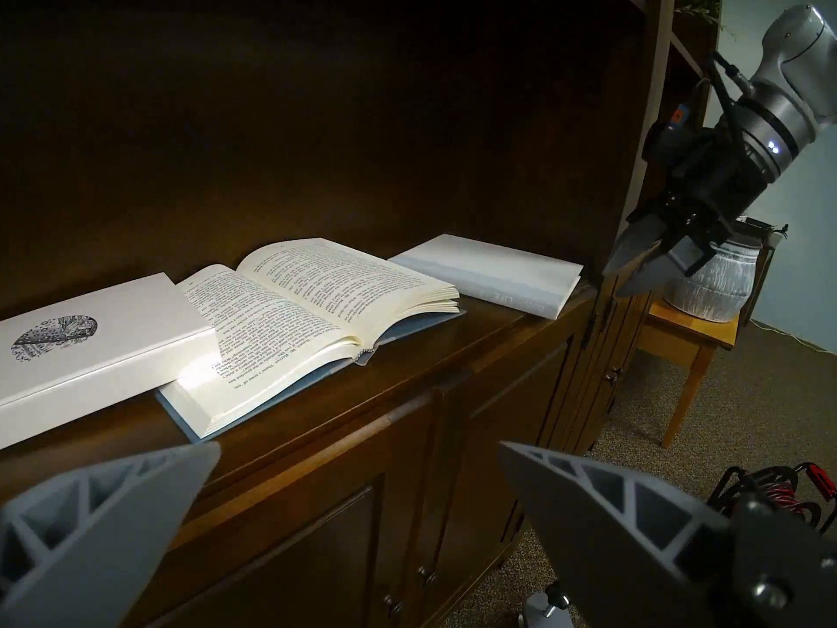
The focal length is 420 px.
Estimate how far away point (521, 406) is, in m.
0.578
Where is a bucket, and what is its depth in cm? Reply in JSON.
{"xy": [719, 289], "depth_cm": 117.6}
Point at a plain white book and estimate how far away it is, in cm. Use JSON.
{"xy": [22, 375], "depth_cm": 28.5}
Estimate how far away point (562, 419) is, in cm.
81.2
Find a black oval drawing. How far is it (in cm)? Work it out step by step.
Pixel: (65, 330)
Edges: (11, 349), (95, 320)
Size in the image = sqrt((95 - 11)^2 + (349 - 320)^2) = 89 px
Real size: about 7.4 cm
Depth = focal length * real size / size in the image = 420 * 7.4 / 89 = 34.9 cm
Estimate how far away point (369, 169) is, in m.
0.627
